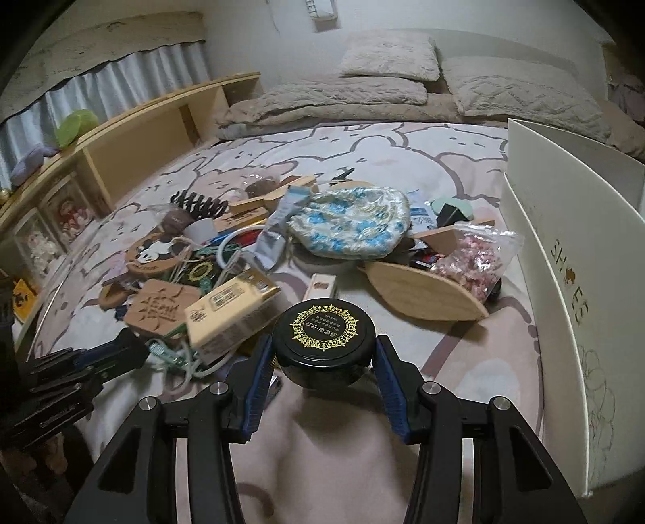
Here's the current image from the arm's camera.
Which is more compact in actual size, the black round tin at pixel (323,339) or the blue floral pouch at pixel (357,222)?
the black round tin
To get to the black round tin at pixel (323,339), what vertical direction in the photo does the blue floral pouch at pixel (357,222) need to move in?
down
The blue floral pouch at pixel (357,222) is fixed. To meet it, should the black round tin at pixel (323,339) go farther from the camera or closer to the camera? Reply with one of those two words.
farther
